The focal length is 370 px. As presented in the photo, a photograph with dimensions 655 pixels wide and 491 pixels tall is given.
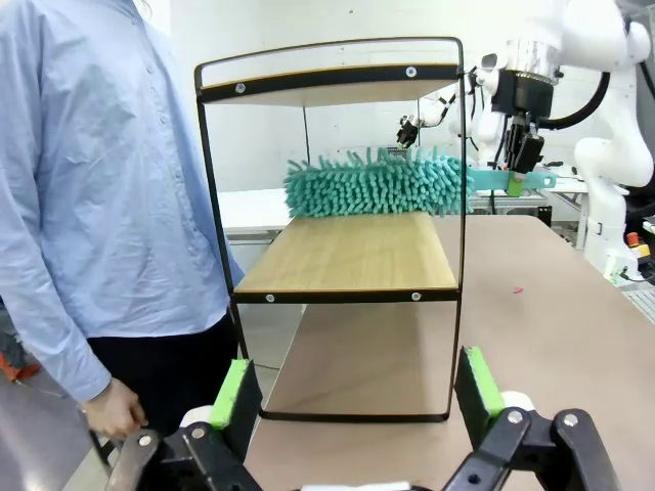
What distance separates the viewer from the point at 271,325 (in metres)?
2.111

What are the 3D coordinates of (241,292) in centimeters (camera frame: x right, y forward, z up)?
(-8.5, 32.6, -2.5)

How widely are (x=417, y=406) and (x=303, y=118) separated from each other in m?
3.343

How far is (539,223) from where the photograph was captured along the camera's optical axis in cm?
94.2

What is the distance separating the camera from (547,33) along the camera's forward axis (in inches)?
14.31

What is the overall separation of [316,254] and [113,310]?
28.6 centimetres

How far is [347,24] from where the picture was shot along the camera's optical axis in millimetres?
2919

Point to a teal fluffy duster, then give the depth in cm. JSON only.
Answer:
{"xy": [377, 184], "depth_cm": 49.9}

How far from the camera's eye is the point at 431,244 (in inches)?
15.27

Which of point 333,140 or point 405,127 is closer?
point 405,127

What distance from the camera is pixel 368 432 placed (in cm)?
35.7

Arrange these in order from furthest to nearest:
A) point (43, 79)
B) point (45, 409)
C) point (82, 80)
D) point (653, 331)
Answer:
point (45, 409), point (653, 331), point (82, 80), point (43, 79)

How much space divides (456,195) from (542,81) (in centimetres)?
20.1

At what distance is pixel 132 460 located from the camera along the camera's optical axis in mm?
78

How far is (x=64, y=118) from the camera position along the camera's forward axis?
0.325 m

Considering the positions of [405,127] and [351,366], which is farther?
[405,127]

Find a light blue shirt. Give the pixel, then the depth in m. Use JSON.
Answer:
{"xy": [92, 184], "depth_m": 0.379}

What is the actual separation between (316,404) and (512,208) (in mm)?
1815

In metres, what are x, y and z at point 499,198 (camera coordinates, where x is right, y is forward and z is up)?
(0.887, 1.837, 0.354)
